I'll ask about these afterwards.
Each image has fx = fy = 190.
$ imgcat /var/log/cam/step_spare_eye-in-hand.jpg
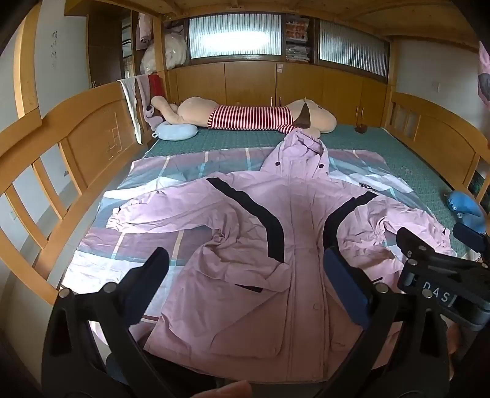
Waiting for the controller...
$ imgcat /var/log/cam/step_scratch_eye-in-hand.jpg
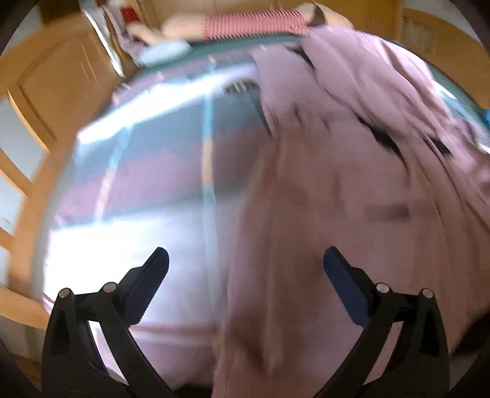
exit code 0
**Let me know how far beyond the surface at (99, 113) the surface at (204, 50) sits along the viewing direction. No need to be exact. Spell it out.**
Twenty-five centimetres.

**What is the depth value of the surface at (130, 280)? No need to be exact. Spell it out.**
Seven centimetres.

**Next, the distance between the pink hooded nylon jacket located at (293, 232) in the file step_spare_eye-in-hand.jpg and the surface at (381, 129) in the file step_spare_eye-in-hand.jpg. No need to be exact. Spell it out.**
One hundred fifty-six centimetres.

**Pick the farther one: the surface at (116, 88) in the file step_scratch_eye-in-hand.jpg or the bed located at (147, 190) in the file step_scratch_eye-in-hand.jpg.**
The surface at (116, 88) in the file step_scratch_eye-in-hand.jpg.

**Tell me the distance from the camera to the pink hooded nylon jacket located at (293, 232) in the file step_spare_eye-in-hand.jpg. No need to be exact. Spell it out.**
Forty-nine centimetres.

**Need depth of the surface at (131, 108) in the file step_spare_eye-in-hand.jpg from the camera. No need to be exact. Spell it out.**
Seventy-nine centimetres.

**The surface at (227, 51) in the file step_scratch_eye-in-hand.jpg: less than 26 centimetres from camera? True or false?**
False.

